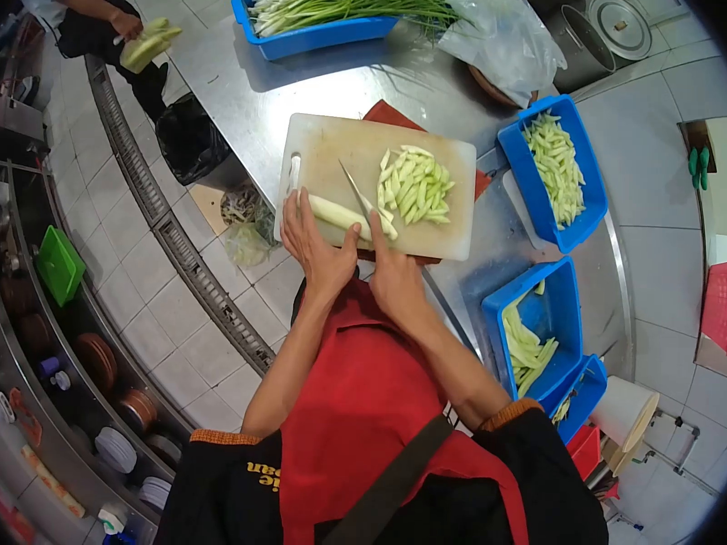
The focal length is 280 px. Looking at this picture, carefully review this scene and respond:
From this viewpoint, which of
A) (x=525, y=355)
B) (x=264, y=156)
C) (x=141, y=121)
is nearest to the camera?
(x=264, y=156)

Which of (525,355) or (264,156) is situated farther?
(525,355)

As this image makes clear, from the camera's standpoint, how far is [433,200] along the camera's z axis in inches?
17.86

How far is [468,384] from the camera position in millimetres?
347

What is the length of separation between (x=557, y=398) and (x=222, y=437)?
711 mm

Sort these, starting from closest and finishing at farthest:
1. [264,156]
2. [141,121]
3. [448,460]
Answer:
1. [448,460]
2. [264,156]
3. [141,121]

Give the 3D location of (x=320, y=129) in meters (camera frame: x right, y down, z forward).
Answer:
(-0.072, -0.245, 0.430)

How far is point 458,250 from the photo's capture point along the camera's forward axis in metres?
0.498

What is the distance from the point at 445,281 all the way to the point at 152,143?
161.2 cm

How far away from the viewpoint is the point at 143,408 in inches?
43.53

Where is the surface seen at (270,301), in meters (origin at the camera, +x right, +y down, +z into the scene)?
(-0.481, 0.152, 1.385)

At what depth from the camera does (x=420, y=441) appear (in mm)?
259

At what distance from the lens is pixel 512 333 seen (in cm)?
54.4

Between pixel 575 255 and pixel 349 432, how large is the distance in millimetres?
858

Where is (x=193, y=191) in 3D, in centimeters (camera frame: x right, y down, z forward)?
(-89.1, -43.0, 123.6)

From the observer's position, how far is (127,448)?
750mm

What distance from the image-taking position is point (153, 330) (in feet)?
4.229

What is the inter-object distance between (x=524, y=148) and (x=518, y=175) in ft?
0.271

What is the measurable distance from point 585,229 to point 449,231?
356 mm

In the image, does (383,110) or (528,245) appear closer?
(383,110)

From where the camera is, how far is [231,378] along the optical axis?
55.23 inches

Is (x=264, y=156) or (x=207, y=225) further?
(x=207, y=225)

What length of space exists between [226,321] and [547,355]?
4.874 ft
